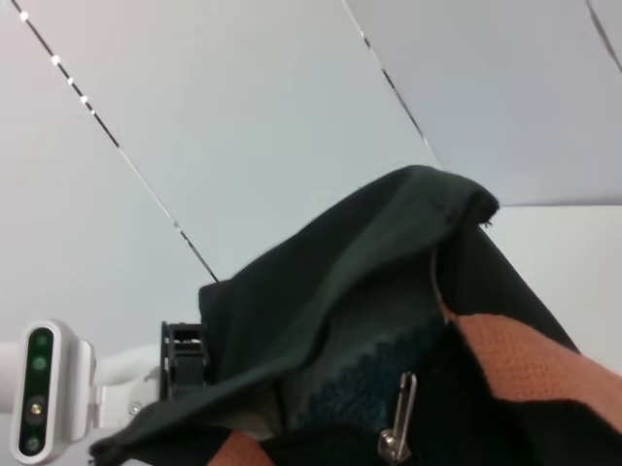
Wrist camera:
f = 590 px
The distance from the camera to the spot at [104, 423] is 28.4 cm.
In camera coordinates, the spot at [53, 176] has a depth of 80.2 cm.
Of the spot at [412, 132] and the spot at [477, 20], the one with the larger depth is the spot at [412, 132].
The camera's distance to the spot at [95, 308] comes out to 82.2 cm.
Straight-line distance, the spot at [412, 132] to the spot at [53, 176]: 53.9 cm.
